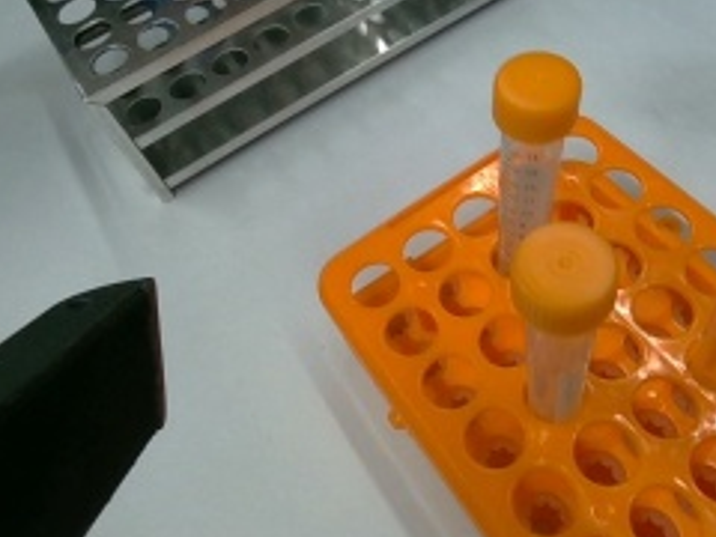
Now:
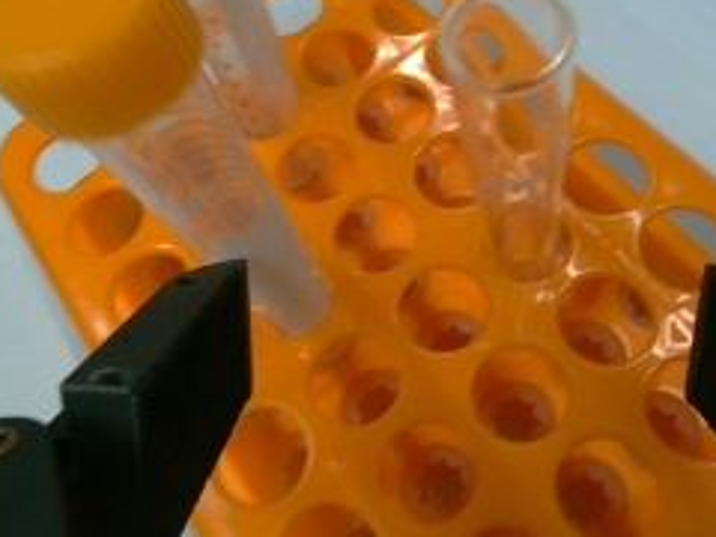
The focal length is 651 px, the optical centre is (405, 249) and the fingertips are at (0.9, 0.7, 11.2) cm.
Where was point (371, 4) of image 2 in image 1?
[588, 183]
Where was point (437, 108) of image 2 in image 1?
[643, 267]
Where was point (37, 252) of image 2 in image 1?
[358, 346]
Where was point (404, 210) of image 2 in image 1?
[623, 337]
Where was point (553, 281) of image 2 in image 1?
out of view
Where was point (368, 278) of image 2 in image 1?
[606, 385]
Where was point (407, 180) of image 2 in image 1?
[625, 316]
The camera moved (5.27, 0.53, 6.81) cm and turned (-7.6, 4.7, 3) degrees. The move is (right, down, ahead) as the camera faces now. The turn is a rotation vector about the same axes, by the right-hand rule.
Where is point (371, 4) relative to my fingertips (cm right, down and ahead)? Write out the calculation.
In image 1: (588, 183)
Lens distortion: small
Without the rotation = (588, 183) rotated by (7.6, -4.7, -3) degrees = (529, 88)
Shift in x = 529 - 371 = 158 px
Pixels from centre = 529 - 405 = 124 px
Depth = (focal length · move right - pixels from centre · move ahead) / shift = (651 · 5.27 - 124 · 6.81) / 158 = (3430.77 - 844.44) / 158 = 2586.33 / 158 = 16.4 cm
Right of the camera = (x - centre x) · depth / focal length = (371 - 405) · 16.4 / 651 = -0.9 cm
Down from the camera = (y - centre y) · depth / focal length = (4 - 249) · 16.4 / 651 = -6.2 cm
Offset = (right, down, depth) - fingertips = (-0.9, -6.2, 16.4) - (0.9, 0.7, 11.2) = (-1.8, -6.9, 5.2) cm
Between the fingers? no
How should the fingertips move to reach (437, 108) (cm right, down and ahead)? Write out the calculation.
In image 1: (643, 267)
Lens distortion: small
Without the rotation = (643, 267) rotated by (7.6, -4.7, -3) degrees = (584, 170)
Shift in x = 584 - 437 = 147 px
Pixels from centre = 584 - 405 = 179 px
Depth = (focal length · move right - pixels from centre · move ahead) / shift = (651 · 5.27 - 179 · 6.81) / 147 = (3430.77 - 1218.99) / 147 = 2211.78 / 147 = 15.0 cm
Right of the camera = (x - centre x) · depth / focal length = (437 - 405) · 15.0 / 651 = 0.7 cm
Down from the camera = (y - centre y) · depth / focal length = (108 - 249) · 15.0 / 651 = -3.2 cm
Offset = (right, down, depth) - fingertips = (0.7, -3.2, 15.0) - (0.9, 0.7, 11.2) = (-0.2, -3.9, 3.8) cm
Between the fingers? no
